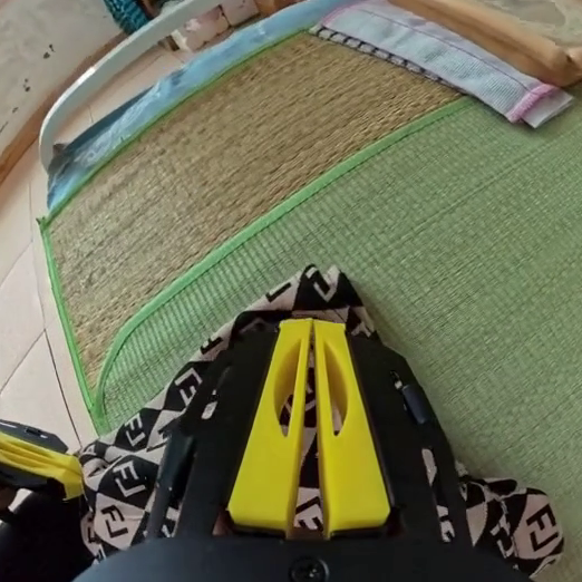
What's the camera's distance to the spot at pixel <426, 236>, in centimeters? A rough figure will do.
30cm from the camera.
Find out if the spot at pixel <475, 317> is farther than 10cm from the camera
Yes.
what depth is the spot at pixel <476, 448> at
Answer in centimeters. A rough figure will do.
I'd estimate 23cm.
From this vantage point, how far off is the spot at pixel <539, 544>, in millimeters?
Approximately 132mm.
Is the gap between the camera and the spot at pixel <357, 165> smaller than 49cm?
Yes.
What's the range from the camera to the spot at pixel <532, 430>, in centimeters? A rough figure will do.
The spot at pixel <532, 430> sits about 22cm away.
